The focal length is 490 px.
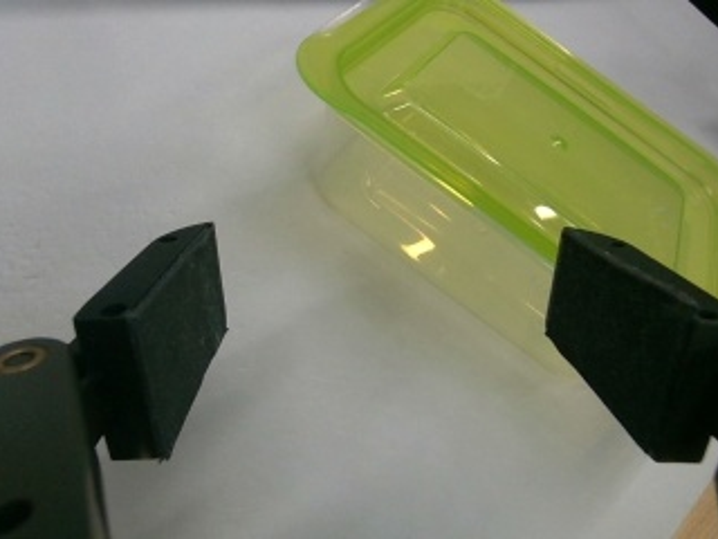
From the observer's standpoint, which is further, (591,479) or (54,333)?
(591,479)

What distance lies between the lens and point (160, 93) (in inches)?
6.78

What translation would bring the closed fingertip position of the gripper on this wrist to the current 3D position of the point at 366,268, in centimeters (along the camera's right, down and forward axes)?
(-0.1, 0.4, 5.8)

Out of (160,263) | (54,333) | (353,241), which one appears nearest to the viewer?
(160,263)

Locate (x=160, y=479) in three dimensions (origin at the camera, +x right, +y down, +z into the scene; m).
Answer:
(-0.046, 0.048, 0.111)

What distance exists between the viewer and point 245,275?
0.484 ft

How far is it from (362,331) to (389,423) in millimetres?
29

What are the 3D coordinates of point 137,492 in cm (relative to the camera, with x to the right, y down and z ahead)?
(-5.0, 5.0, 10.8)

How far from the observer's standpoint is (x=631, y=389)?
0.085 meters

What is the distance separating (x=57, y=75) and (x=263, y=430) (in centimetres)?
13.4

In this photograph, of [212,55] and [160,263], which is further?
[212,55]

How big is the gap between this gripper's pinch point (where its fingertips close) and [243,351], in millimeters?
52

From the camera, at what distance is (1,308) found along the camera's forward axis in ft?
0.384

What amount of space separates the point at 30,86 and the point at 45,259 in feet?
0.214

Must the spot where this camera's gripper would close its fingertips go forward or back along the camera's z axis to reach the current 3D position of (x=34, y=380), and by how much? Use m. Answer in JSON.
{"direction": "back", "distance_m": 0.047}

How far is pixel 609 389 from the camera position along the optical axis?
91 mm

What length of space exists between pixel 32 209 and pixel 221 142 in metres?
0.063

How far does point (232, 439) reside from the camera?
122mm

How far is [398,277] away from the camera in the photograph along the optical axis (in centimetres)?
16.9

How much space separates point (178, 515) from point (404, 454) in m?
0.061

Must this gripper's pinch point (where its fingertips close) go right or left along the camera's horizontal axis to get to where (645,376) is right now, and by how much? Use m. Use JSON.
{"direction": "right", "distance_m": 0.044}

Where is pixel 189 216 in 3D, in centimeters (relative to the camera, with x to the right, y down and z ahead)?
(-5.2, -1.6, 15.0)

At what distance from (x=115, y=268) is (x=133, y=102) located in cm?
6.6

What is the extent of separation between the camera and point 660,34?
399 mm

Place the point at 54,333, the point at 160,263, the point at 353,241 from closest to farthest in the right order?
the point at 160,263, the point at 54,333, the point at 353,241

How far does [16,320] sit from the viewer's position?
0.117m

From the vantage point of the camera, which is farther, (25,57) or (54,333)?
(25,57)
